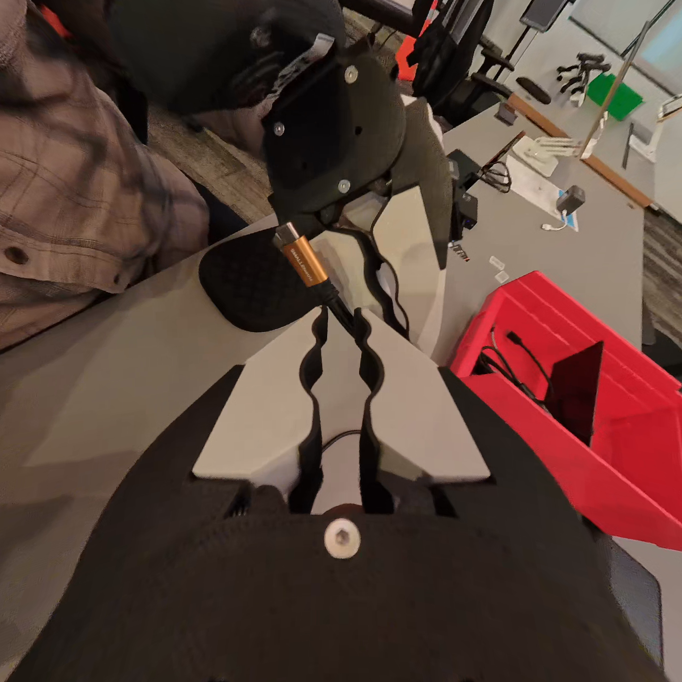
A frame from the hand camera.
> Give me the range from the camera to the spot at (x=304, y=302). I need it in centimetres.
The camera is 35 cm from the spot at (x=304, y=302).
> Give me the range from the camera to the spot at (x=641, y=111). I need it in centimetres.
The camera is 324 cm from the spot at (x=641, y=111).
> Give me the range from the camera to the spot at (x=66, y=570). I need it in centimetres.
The camera is 20 cm from the spot at (x=66, y=570).
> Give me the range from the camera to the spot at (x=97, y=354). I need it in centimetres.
The camera is 27 cm from the spot at (x=97, y=354).
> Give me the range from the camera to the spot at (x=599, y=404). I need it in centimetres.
The camera is 46 cm from the spot at (x=599, y=404).
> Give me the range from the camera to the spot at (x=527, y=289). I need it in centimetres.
The camera is 42 cm from the spot at (x=527, y=289).
